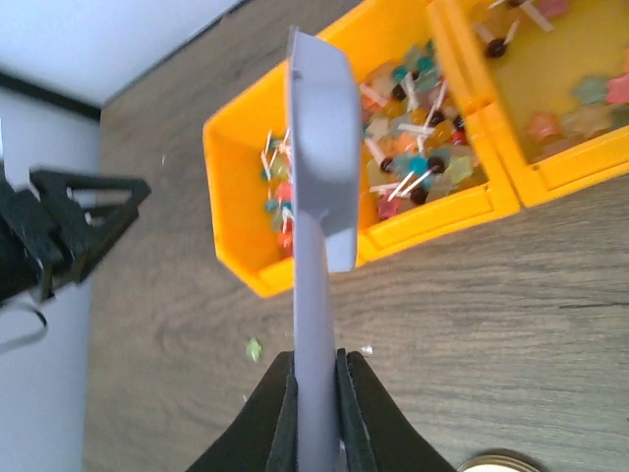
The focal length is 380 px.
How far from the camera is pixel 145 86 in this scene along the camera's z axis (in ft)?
2.079

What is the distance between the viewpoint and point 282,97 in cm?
35.6

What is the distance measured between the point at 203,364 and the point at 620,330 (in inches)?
15.99

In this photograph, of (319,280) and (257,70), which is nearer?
(319,280)

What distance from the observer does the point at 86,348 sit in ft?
2.284

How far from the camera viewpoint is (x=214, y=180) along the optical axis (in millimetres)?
367

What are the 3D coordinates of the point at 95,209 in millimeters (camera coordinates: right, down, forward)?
(-178, -21, 312)

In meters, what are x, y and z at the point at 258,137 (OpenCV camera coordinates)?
(-0.057, -0.106, 0.411)

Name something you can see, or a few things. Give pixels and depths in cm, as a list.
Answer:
- scoop (319, 147): 12.4 cm

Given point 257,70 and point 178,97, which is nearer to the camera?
point 257,70

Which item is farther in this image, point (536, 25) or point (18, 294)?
point (536, 25)

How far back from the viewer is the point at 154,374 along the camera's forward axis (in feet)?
1.711

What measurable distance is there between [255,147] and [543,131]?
27.4 cm

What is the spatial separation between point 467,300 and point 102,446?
0.593 meters

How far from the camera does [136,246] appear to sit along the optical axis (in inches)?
23.20

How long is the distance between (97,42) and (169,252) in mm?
361

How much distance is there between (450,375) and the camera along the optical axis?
0.291 meters

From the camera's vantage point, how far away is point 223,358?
0.443 meters
